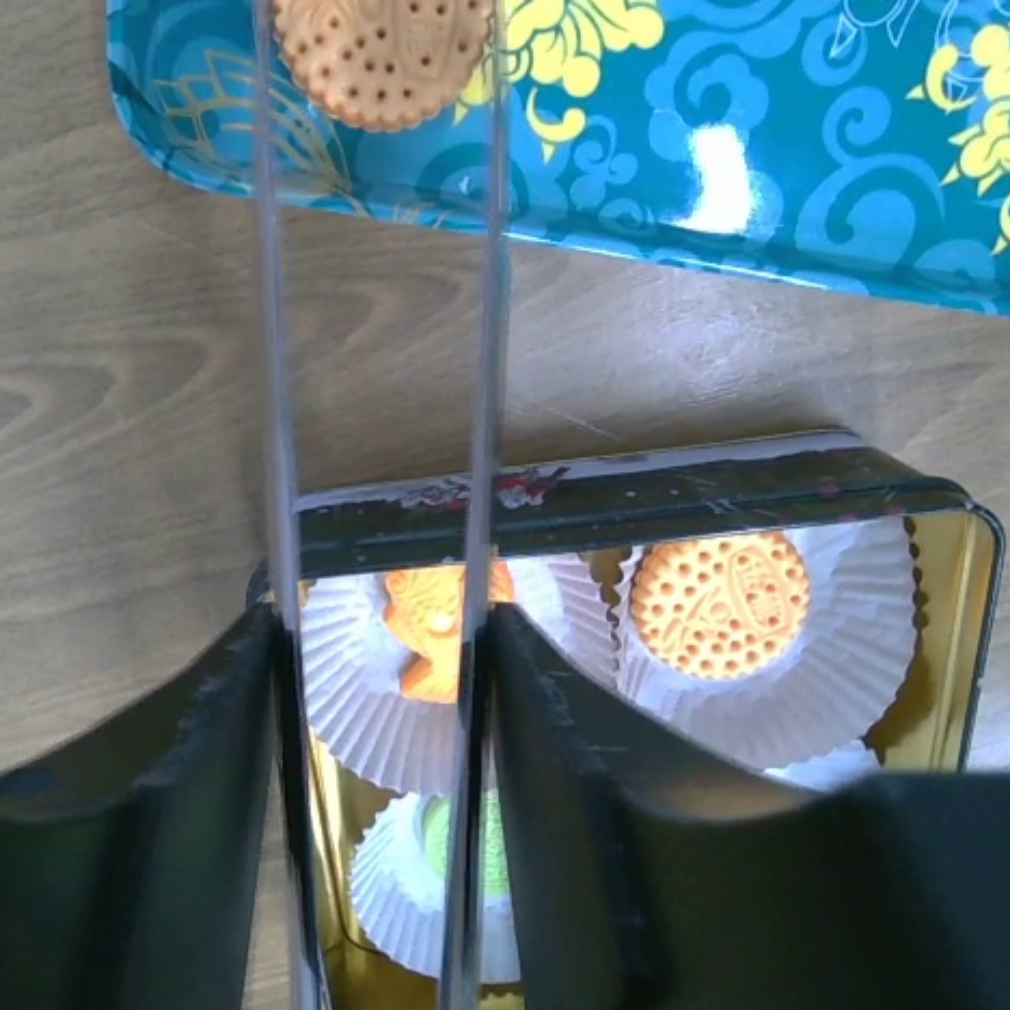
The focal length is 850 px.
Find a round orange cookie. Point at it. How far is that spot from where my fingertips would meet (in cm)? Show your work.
Where the fingertips would meet: pixel (383, 624), depth ≈ 14.9 cm
Round orange cookie: pixel (719, 605), depth ≈ 23.1 cm
Forward = object depth - fingertip depth = 23.1 - 14.9 = 8.2 cm
Right of the fingertips ≈ 9.1 cm
Down from the fingertips ≈ 0.5 cm
Distance = √(forward² + right² + down²) = √(8.2² + 9.1² + 0.5²) = 12.3 cm
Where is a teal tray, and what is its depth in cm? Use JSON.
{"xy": [857, 145], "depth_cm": 20.0}
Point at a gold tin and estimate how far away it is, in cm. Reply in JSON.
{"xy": [598, 508], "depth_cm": 19.7}
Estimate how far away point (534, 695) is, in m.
0.10
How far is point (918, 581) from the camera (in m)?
0.22
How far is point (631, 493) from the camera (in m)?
0.20
